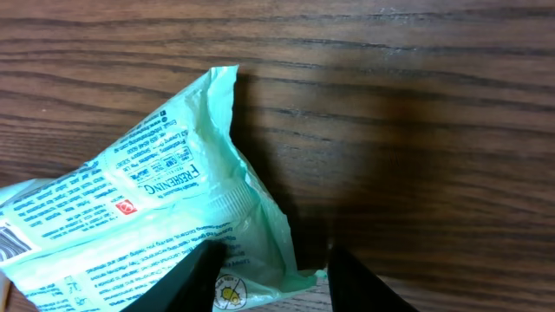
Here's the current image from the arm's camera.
Input: Would a straight-line move of 1.6 inches from the gripper's fingertips be too short to reach the barcode at (14, 247)?
Output: Yes
Input: Should the robot move its gripper left or right to get away from the green packet at (102, 225)?
Output: Right
